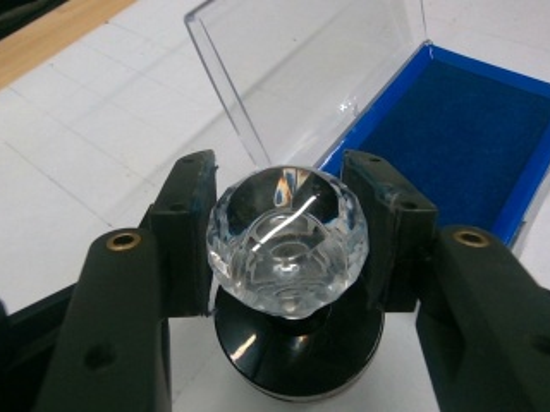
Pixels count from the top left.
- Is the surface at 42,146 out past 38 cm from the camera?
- no
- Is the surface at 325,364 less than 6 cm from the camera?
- no
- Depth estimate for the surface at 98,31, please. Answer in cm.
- Approximately 27.8 cm.
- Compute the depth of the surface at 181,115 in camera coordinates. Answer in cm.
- Roughly 22.2 cm.
